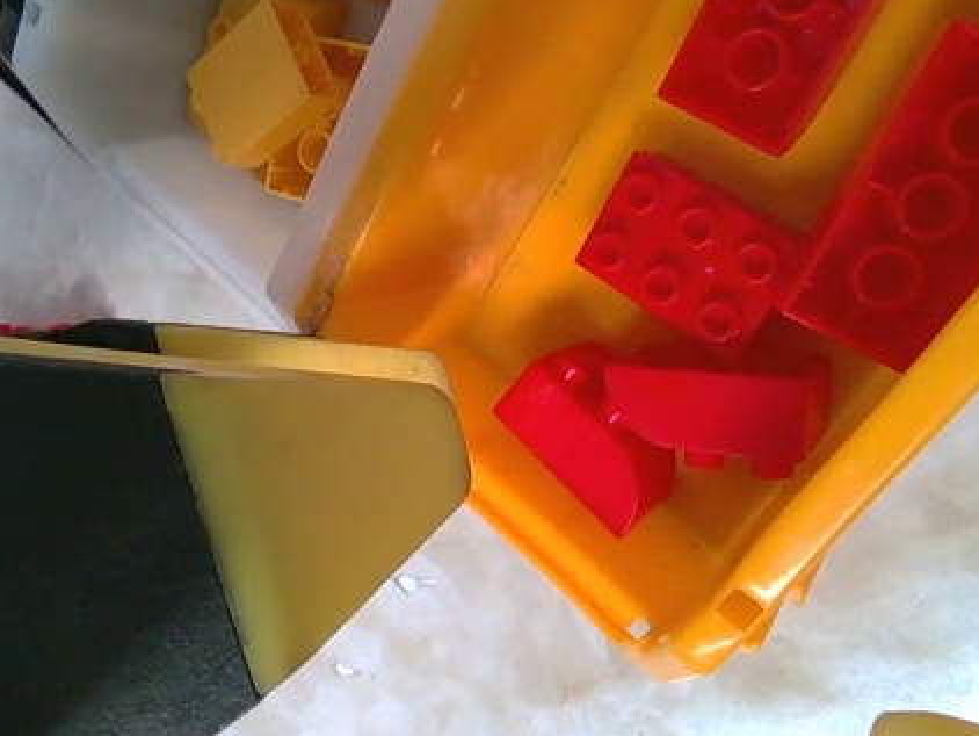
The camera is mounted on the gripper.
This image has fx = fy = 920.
**Question:** If this photo were printed and then turned round through a half circle, which side would the red lego at (x=762, y=56) be on, right or left?
**Answer:** left

**Question:** When adding a border on one side to centre the red lego at (x=762, y=56), which side is left without a border, right or left?
**Answer:** left

